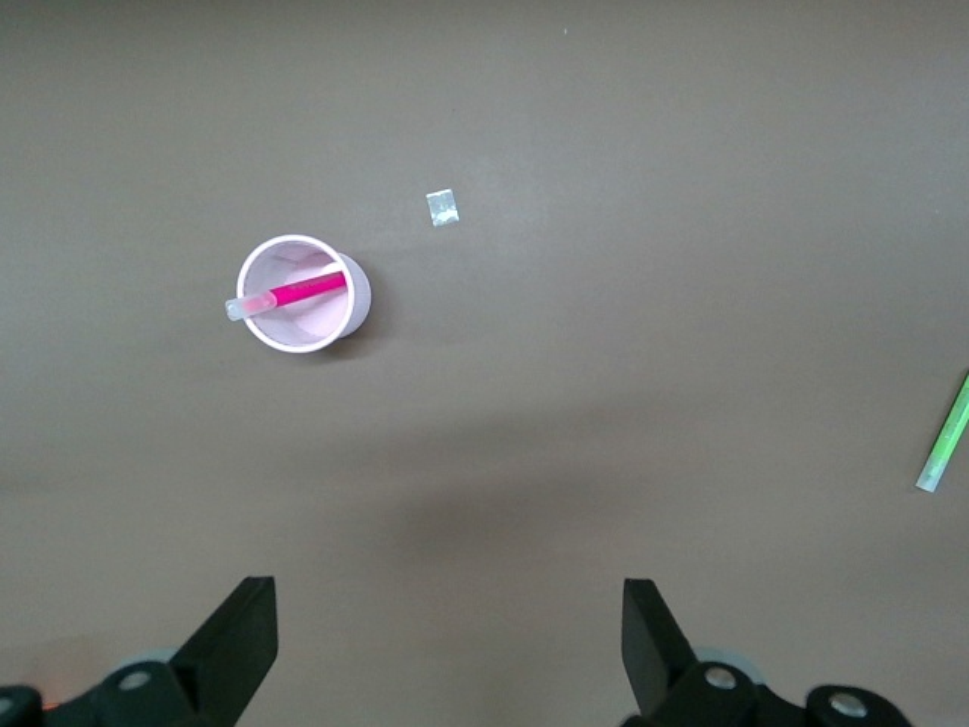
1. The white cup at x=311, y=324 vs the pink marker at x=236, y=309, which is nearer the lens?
The pink marker
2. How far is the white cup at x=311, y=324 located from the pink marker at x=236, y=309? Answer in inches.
Roughly 4.1 inches
